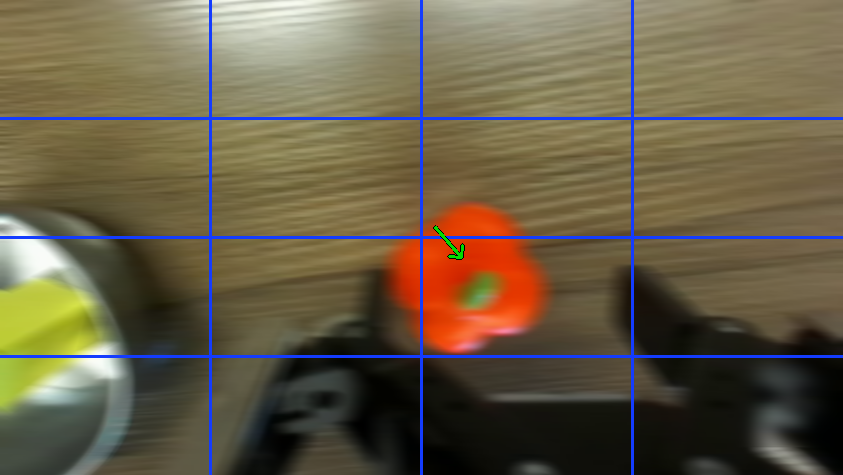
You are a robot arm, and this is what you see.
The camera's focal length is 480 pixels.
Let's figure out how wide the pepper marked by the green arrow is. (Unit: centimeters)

About 4.6 cm

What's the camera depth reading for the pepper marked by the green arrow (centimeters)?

About 16.9 cm

